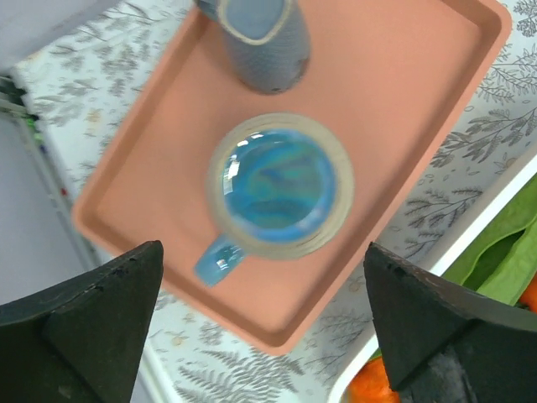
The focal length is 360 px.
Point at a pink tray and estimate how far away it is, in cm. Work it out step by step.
Location: (404, 54)
Endpoints: (171, 42), (406, 193)
Span in pixels = √((406 − 171)² + (193 − 42)²) = 279 px
Physical span ≈ 22.7 cm
Depth = focal length × physical span ÷ span in pixels = 360 × 22.7 ÷ 279 = 29.3 cm
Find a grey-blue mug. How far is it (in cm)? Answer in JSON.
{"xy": [265, 31], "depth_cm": 22.2}
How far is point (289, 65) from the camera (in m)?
0.261
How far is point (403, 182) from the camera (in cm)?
28.8
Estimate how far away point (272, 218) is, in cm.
20.1
